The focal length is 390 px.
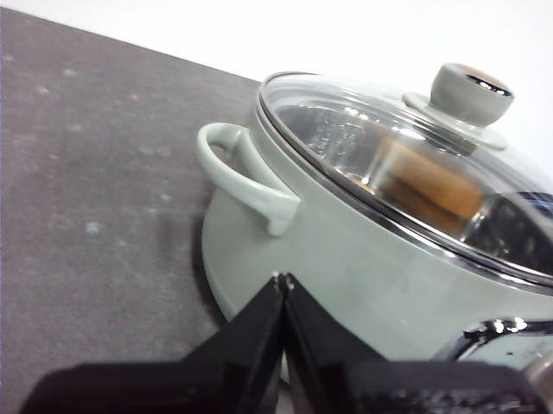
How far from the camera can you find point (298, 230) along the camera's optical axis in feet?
0.639

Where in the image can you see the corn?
(428, 185)

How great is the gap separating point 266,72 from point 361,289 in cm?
67.1

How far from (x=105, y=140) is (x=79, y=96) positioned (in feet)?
0.317

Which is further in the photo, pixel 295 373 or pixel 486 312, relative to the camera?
pixel 486 312

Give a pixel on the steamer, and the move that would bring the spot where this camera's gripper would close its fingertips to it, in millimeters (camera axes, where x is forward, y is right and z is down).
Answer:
[363, 259], offset (50, 38, -3)

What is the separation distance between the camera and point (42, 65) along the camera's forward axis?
0.474m

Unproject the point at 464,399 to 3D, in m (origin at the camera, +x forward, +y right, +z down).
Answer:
(0.052, 0.024, 0.026)

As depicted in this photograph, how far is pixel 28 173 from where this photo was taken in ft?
1.027

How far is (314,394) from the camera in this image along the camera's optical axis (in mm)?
78

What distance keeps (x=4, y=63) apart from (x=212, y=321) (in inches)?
15.85

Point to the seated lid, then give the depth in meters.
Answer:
(449, 121), 0.233 meters

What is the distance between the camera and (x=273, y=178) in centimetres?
19.5

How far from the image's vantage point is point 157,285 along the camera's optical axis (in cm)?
27.3

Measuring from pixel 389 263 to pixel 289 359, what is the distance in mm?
84

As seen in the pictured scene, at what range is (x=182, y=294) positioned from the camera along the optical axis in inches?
10.82

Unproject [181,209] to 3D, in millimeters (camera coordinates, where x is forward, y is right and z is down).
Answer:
(351, -91, 1)

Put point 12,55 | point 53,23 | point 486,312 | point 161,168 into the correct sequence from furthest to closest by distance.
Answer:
point 53,23 > point 12,55 > point 161,168 > point 486,312

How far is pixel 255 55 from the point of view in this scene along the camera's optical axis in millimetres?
752

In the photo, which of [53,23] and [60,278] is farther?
[53,23]
